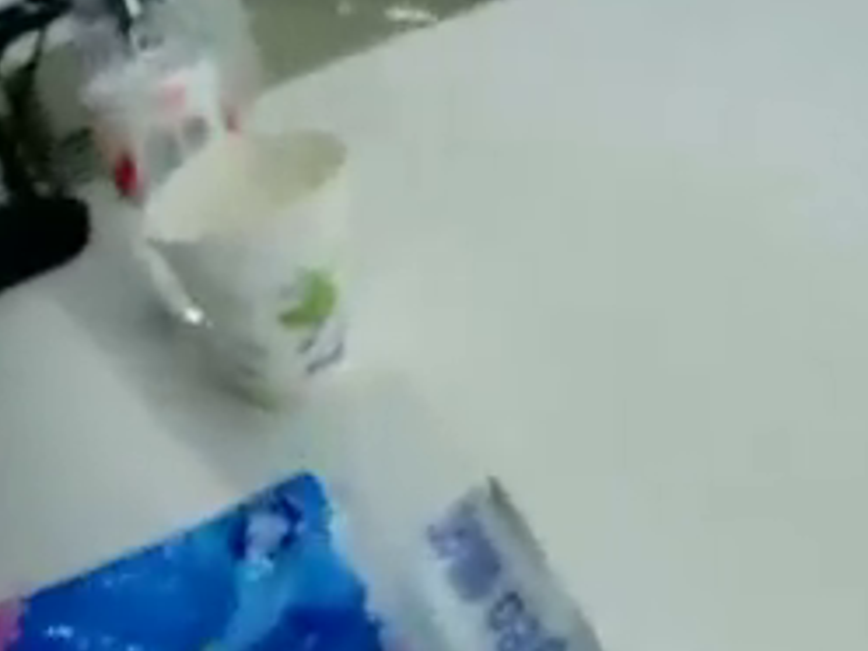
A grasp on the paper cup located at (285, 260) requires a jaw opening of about 5 centimetres.
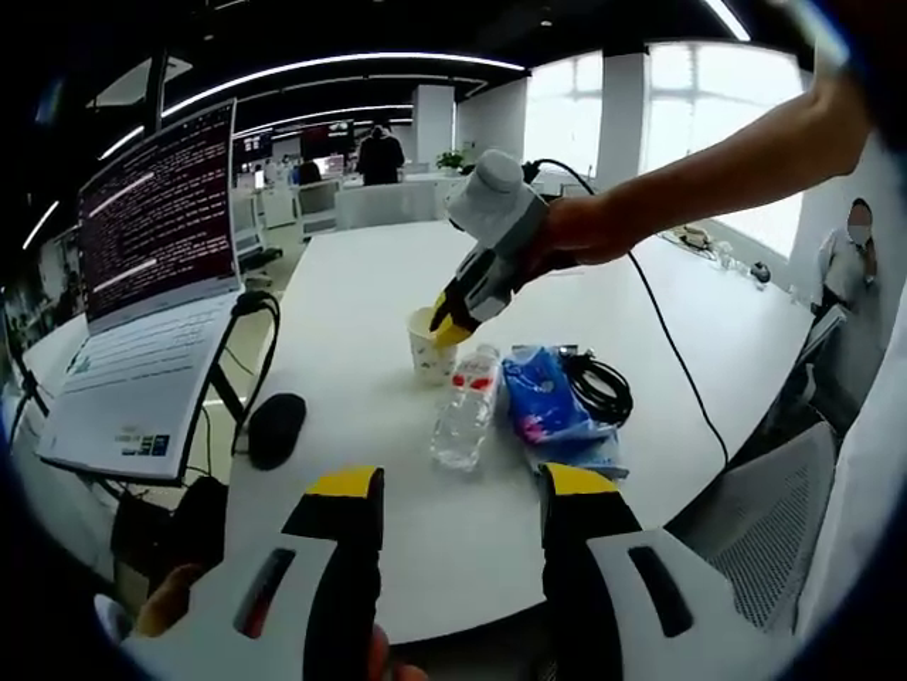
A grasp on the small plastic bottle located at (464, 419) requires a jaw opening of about 4 centimetres.
